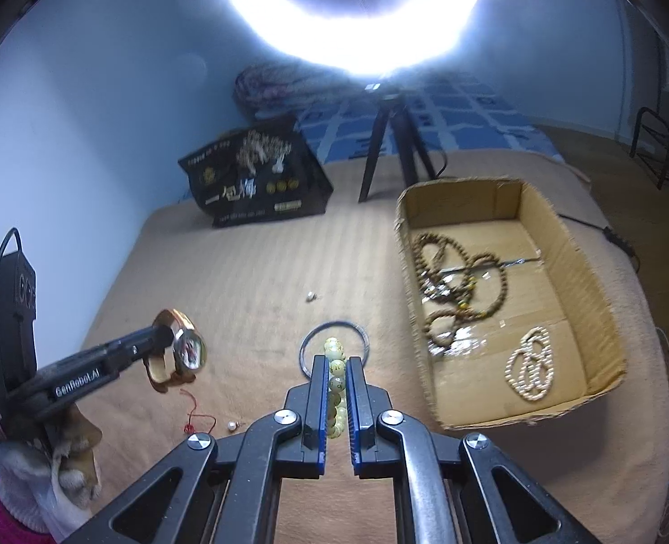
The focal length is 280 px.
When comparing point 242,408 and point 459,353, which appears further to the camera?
point 242,408

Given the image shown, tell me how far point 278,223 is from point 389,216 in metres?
0.182

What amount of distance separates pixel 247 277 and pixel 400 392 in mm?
259

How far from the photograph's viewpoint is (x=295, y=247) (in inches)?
15.41

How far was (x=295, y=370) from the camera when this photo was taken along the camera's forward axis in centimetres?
26.6

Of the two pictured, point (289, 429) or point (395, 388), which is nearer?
point (289, 429)

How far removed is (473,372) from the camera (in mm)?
208

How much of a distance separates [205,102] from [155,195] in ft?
1.424

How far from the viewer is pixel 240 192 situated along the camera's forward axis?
1.447 ft

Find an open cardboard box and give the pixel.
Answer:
[600,329]

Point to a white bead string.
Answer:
(530, 369)

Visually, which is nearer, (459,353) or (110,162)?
(459,353)

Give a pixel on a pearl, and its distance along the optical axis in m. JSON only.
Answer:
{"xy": [231, 426], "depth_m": 0.237}

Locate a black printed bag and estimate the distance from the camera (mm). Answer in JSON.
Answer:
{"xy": [258, 185], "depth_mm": 421}

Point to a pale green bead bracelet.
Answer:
(335, 374)

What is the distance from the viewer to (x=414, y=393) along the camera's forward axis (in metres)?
0.219

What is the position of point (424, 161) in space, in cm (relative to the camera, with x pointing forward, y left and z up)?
(38.5, -13.7, 17.1)

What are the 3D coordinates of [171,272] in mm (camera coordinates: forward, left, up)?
(450, 301, 3)

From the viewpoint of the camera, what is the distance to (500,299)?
245mm

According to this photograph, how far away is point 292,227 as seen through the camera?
0.427 meters

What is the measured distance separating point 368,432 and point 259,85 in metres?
1.185

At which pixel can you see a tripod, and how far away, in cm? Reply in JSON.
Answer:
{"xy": [404, 148], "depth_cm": 30.5}

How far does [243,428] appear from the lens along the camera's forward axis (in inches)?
9.22
